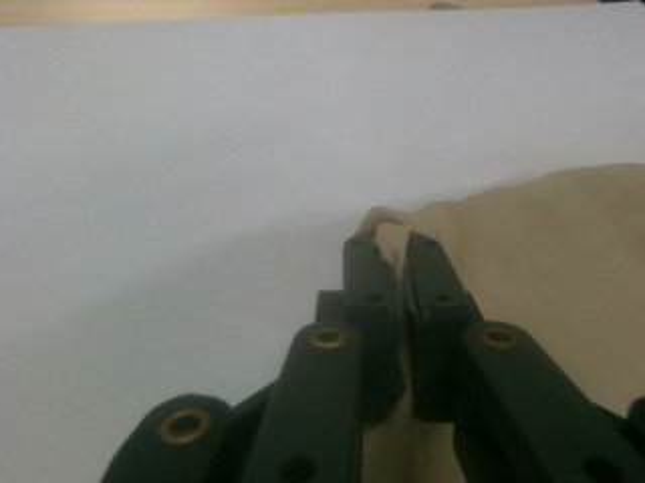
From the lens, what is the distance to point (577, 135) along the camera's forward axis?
260 mm

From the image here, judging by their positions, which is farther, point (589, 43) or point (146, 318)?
point (589, 43)

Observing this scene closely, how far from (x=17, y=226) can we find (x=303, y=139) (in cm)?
11.2

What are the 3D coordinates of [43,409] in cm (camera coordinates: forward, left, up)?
(11.7, 7.2, -4.4)

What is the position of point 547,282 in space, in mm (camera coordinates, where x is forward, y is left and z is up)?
(184, -97, -18)

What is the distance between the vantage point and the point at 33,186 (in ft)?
0.500

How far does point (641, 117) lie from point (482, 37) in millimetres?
127

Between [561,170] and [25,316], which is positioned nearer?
[25,316]

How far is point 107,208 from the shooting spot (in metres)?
0.155

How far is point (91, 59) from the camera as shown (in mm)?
194

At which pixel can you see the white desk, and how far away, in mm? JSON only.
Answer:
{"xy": [119, 151], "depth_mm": 169}

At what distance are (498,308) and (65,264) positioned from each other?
0.511ft

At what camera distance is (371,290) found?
8.6 centimetres

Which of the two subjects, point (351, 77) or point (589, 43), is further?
point (589, 43)

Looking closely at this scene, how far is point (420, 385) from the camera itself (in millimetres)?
81

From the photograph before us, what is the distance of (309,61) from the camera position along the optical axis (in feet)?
0.764

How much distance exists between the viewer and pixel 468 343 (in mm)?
70

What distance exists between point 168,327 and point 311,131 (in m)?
0.110
